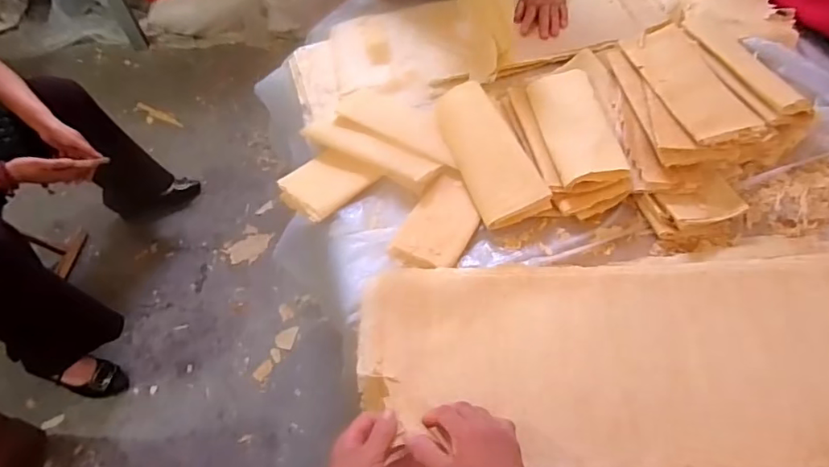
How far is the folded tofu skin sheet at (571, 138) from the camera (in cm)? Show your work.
Edge pixels: (551, 74), (599, 182)
Physical span: about 19.9 cm
Span in the image = sqrt((599 - 551)^2 + (182 - 74)^2) = 118 px
Focal length: about 520 px
Distance = focal length * physical span / span in the image = 520 * 19.9 / 118 = 87.7 cm
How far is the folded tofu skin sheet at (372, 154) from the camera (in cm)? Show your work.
Edge pixels: (307, 125), (432, 179)
Physical span: about 23.5 cm
Span in the image = sqrt((432 - 307)^2 + (179 - 125)^2) = 136 px
Distance = focal length * physical span / span in the image = 520 * 23.5 / 136 = 89.9 cm
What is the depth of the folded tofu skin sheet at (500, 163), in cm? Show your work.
Edge pixels: (454, 86), (524, 219)
Physical span: about 24.8 cm
Span in the image = sqrt((524 - 454)^2 + (219 - 86)^2) = 150 px
Distance = focal length * physical span / span in the image = 520 * 24.8 / 150 = 86.0 cm
